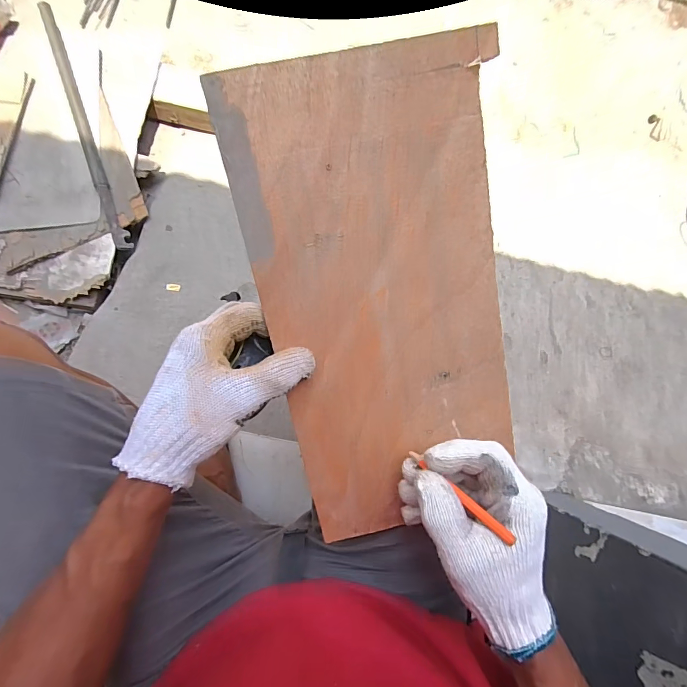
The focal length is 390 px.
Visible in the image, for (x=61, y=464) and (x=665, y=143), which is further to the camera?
(x=665, y=143)

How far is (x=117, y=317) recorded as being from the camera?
747 millimetres

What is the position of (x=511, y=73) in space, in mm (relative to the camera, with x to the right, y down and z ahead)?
(505, -811, 1167)

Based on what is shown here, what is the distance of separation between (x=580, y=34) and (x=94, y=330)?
1.599m

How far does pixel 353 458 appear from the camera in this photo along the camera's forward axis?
339 millimetres

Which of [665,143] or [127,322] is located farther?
[665,143]

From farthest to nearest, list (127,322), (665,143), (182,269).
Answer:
(665,143) → (182,269) → (127,322)

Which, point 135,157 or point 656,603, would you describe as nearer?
point 656,603

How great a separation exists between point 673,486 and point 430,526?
0.793m

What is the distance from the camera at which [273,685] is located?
26.0cm

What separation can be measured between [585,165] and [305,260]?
1229mm

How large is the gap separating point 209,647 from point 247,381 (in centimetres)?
23.1

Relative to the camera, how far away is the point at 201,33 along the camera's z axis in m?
1.056

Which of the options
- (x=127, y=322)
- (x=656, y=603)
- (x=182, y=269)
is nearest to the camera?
(x=656, y=603)

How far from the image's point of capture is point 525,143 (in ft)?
3.788

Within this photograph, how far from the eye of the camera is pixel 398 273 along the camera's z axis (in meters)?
0.303

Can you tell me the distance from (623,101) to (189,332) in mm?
1511

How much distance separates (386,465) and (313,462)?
65 mm

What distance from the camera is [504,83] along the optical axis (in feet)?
3.811

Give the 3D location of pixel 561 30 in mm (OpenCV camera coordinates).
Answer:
(673, -966, 1200)

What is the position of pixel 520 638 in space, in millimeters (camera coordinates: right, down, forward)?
(127, 212, 278)

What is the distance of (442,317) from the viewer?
316mm

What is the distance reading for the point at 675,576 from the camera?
0.413 meters
